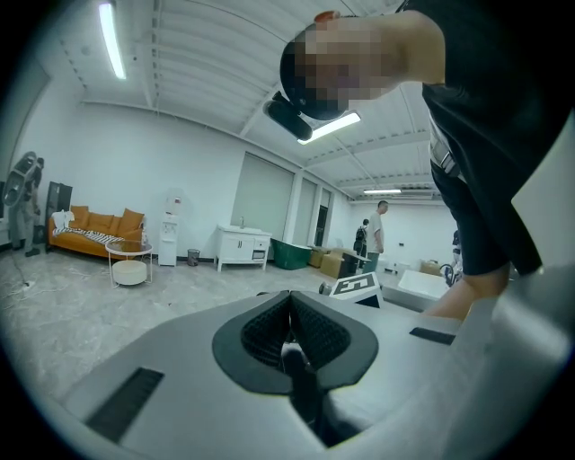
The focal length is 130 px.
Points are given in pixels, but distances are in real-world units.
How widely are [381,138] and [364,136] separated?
1.281 ft

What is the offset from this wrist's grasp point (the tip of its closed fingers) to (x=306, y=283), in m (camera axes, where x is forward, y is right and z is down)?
(2.869, 0.403, 1.189)

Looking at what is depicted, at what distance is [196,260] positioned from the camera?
2535mm

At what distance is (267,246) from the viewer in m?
3.288

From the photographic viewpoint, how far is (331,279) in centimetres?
348.0

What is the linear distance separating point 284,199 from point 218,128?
8.770 ft

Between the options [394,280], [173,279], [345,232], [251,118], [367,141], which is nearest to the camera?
[173,279]

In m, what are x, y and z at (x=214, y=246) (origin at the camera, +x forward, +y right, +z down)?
(2.998, -1.787, 0.410)

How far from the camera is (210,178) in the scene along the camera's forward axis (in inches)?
109.93

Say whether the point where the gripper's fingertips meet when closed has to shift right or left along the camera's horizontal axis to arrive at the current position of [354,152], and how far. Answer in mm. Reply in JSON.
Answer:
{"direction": "right", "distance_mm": 1593}

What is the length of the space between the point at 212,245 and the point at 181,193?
1.366 m

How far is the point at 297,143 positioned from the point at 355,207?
421.6 cm

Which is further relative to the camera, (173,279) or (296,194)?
(296,194)

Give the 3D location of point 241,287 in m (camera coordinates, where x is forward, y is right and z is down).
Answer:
(2.182, -0.829, 1.018)

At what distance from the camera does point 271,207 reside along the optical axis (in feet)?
13.229

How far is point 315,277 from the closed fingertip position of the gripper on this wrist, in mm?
3647

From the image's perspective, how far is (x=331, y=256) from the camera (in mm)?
3945

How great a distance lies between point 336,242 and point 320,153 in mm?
3689

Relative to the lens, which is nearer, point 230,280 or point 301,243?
point 230,280

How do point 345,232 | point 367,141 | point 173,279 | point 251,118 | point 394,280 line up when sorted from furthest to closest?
1. point 345,232
2. point 394,280
3. point 367,141
4. point 251,118
5. point 173,279

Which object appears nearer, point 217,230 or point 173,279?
point 173,279

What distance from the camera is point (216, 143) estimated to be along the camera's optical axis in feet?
8.925

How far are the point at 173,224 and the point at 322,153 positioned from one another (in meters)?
4.030

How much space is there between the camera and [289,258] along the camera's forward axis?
141.95 inches

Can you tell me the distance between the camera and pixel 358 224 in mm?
5881

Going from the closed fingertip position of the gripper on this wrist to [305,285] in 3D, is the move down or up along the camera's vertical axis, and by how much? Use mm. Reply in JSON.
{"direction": "down", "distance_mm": 1178}

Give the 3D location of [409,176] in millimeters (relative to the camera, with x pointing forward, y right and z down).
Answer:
(3291, 3798, -1679)
